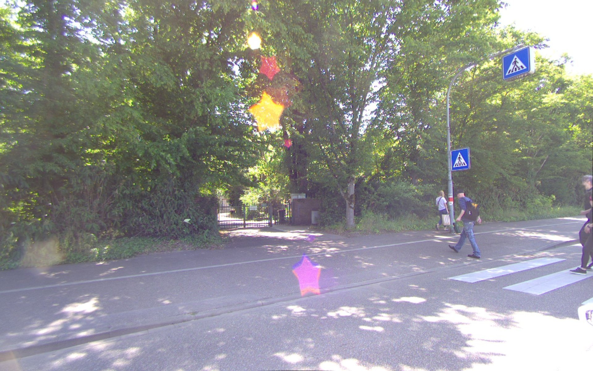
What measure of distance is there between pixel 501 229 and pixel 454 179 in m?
5.41

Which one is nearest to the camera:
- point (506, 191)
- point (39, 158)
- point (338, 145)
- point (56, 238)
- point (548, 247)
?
point (56, 238)

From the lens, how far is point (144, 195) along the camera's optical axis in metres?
9.60

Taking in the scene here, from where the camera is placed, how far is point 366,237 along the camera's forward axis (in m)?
10.4

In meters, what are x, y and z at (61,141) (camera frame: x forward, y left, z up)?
(7.96, 6.22, 1.16)

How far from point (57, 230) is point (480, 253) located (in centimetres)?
1159

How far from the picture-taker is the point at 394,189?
1349cm

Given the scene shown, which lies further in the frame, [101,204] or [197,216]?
[197,216]

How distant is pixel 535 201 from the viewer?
18.9 meters

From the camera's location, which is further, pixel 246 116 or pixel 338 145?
pixel 338 145

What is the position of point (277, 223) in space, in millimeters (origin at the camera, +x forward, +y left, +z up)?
(17465, 1205, -2006)

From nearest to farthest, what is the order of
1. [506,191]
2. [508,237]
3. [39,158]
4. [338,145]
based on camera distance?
[39,158], [508,237], [338,145], [506,191]

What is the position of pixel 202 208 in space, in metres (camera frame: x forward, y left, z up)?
(11.96, 3.78, -0.78)

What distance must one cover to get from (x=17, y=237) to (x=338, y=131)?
1085 cm

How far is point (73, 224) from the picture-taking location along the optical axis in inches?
333

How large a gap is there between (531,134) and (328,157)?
18425 mm

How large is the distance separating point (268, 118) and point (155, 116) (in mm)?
3520

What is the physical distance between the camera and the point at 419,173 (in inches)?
635

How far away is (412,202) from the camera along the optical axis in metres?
14.1

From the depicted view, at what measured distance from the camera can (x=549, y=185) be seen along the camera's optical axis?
863 inches

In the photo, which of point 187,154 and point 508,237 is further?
point 508,237

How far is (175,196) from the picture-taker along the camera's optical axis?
915 cm

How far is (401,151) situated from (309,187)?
22.8 ft
